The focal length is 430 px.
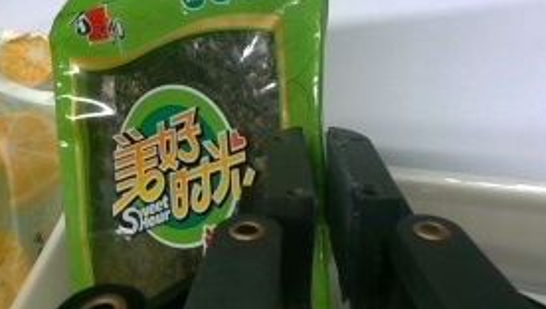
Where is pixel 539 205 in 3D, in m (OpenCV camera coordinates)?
(0.067, 0.013, 0.108)

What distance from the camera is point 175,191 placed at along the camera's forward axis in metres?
0.12

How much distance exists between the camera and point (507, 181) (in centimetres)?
11.0

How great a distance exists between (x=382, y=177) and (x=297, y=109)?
2.9 centimetres

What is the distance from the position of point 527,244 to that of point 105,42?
13.5cm

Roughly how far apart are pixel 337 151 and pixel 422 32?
0.399 ft

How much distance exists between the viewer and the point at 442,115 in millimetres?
163

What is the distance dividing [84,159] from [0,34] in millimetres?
229

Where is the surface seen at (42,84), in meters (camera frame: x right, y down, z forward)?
(-0.112, -0.034, 0.209)

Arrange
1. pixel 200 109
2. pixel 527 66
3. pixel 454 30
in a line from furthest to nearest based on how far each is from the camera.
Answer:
pixel 454 30 > pixel 527 66 > pixel 200 109

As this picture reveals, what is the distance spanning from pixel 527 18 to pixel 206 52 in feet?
0.44

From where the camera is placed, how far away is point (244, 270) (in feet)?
0.20

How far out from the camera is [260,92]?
106 millimetres

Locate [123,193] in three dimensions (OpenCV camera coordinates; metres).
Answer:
(-0.044, 0.011, 0.127)

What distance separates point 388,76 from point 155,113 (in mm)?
105

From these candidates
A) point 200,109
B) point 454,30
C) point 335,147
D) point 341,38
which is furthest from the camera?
point 341,38

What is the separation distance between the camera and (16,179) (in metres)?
0.17

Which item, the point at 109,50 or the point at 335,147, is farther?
the point at 109,50

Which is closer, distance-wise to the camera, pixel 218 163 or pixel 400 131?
pixel 218 163

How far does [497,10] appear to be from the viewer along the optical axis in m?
0.17

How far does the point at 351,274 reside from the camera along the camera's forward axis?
7.7cm

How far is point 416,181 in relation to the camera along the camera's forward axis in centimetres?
12.2

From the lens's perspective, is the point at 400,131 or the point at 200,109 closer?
the point at 200,109
